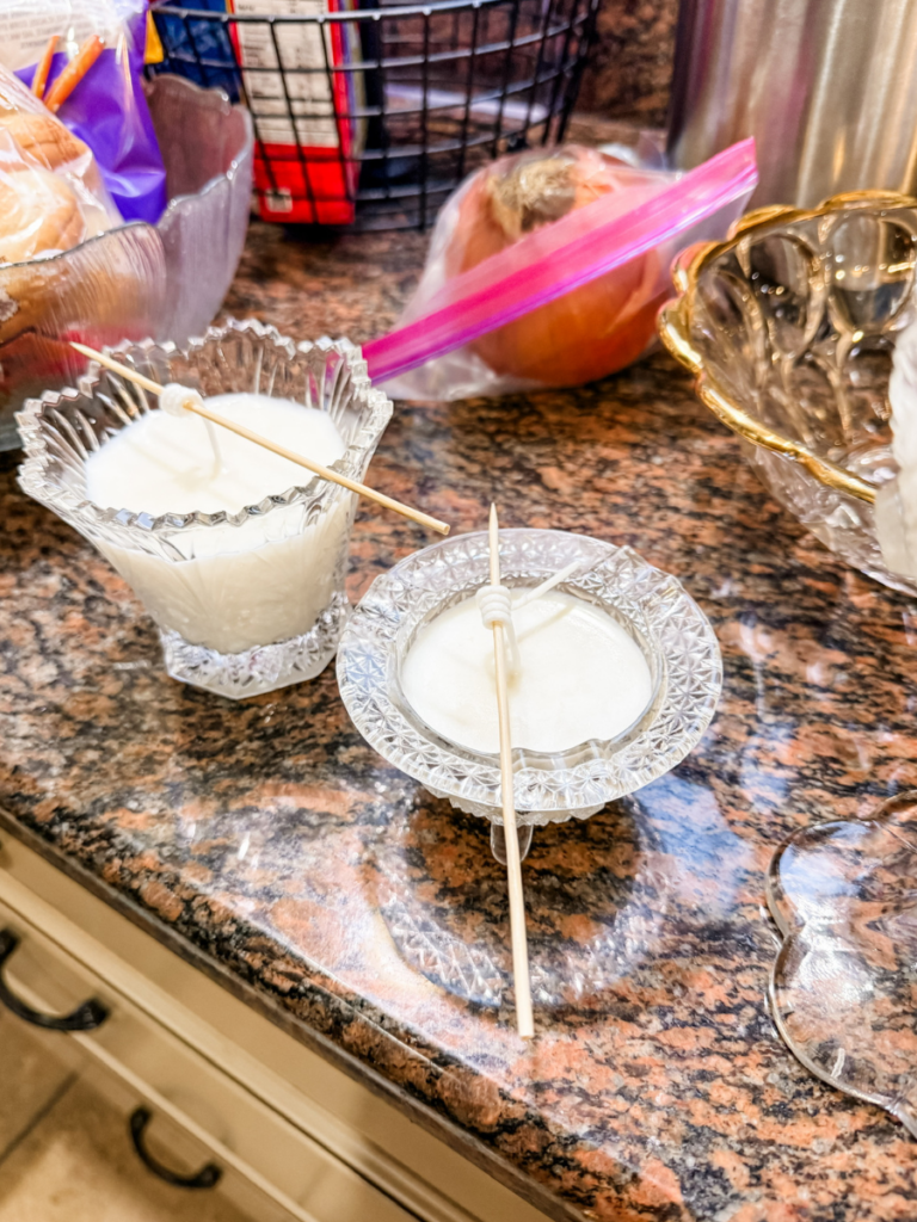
how big is the zipper seal on bag lengthwise
I need it in m.

0.185 m

What would you say the width of the bamboo skewer at (x=511, y=813) is? I need it in m.

0.003 m

distance camera the scalloped crystal bowl at (x=536, y=772)
I need it in m.

0.413 m

Along the viewing direction, how far away is the zipper seal on bag? I need it in m.

0.583 m

With the gripper opened to 0.2 m, will the scalloped crystal bowl at (x=536, y=772) fit between the fingers? Return a boolean.

True

Please estimate how far the scalloped crystal bowl at (x=536, y=772) lies from the bamboo skewer at (x=511, y=813). I need it in m.

0.024 m

